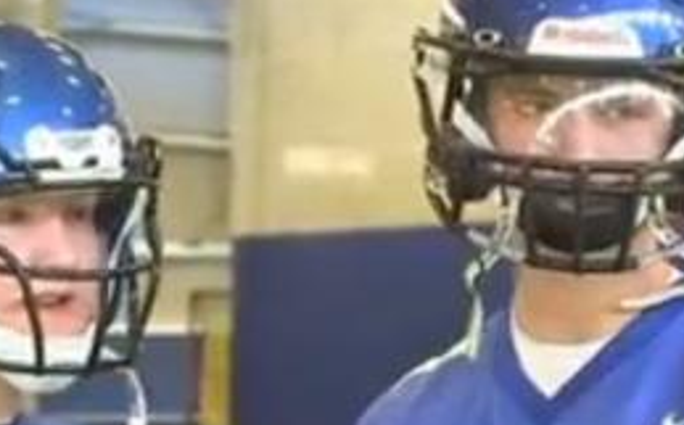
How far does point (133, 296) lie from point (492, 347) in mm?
308

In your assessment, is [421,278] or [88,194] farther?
[421,278]

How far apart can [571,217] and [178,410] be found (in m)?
9.69

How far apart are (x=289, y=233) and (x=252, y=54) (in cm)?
87

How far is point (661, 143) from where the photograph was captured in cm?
210

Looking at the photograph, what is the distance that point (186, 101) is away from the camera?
12.4 metres

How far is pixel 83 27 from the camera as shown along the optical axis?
40.1 feet

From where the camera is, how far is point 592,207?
6.69 ft

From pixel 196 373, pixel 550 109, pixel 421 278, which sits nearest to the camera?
pixel 550 109

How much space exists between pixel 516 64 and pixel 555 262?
0.17m

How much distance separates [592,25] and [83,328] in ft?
1.61

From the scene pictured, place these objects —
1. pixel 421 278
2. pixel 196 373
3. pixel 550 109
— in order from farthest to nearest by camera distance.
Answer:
pixel 196 373 → pixel 421 278 → pixel 550 109

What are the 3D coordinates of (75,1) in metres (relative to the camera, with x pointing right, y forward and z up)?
(-1.24, 12.27, 0.99)

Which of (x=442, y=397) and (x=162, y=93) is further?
(x=162, y=93)

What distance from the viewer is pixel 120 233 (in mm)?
2231

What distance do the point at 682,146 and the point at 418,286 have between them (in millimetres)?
6925

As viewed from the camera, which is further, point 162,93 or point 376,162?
point 162,93

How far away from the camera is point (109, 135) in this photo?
2210 mm

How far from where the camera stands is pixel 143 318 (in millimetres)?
2260

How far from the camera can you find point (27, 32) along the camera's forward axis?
2.31 metres

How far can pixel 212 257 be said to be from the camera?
11.8m

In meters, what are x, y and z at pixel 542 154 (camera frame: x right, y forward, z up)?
(0.16, 2.07, 0.05)

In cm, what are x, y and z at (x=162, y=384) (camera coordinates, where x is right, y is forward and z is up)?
(-81, 1172, -78)
